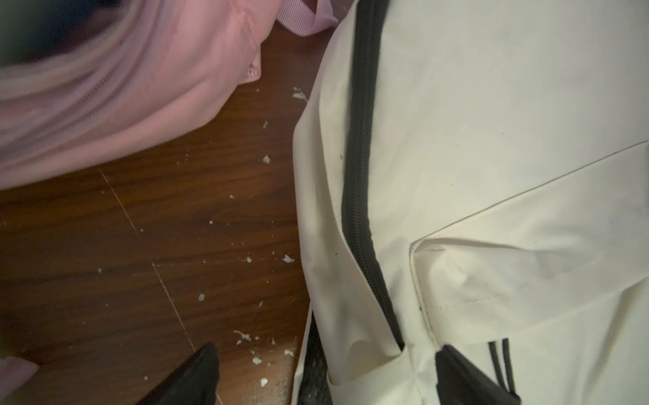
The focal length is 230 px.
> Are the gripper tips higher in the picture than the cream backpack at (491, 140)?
No.
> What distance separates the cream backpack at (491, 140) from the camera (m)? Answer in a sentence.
The z-distance from the camera to the cream backpack at (491, 140) is 0.147m.
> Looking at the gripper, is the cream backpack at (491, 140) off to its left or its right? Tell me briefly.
The cream backpack at (491, 140) lies to the gripper's right.
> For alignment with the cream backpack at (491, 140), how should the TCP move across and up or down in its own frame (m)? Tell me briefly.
The gripper should go 0.110m to the right and 0.058m up.
